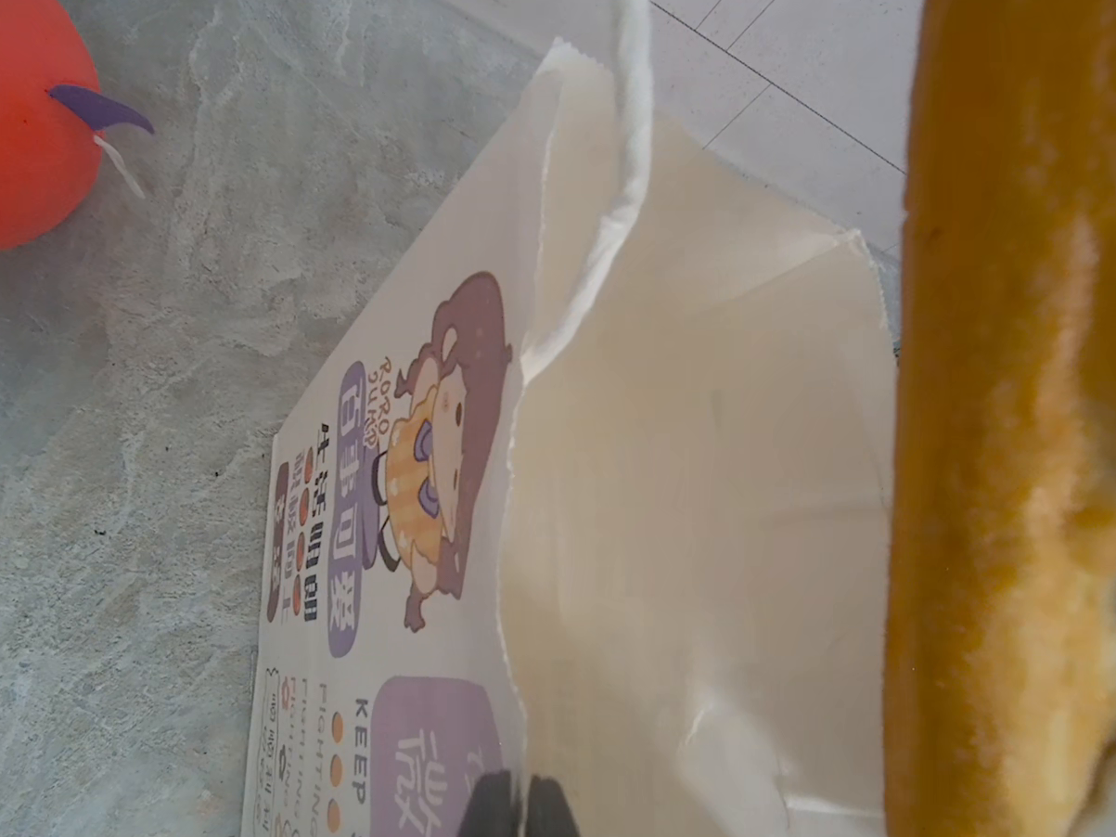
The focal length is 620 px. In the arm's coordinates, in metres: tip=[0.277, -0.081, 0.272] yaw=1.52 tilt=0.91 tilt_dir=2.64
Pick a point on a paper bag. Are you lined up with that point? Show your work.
Paper bag: pixel (502, 645)
Going straight down, the gripper lands at: (405, 770)
Offset right in the image ≈ 0.001 m
Offset up in the image ≈ 0.022 m
Image right, in the arm's axes = (cos(yaw), sin(yaw)) = (cos(1.52), sin(1.52)) = (0.051, 0.999)
Image up, in the arm's axes = (-sin(yaw), cos(yaw)) = (-0.999, 0.051)
Move = offset right × image right + offset up × image up = 0.001 × (0.051, 0.999) + 0.022 × (-0.999, 0.051) = (-0.022, 0.002) m
Goal = tip + move = (0.277, -0.081) + (-0.022, 0.002) = (0.255, -0.079) m
Length of the move = √((-0.022)² + 0.002²) = 0.022 m
Lined up (within 0.02 m)? 0.022 ≥ 0.02, so no
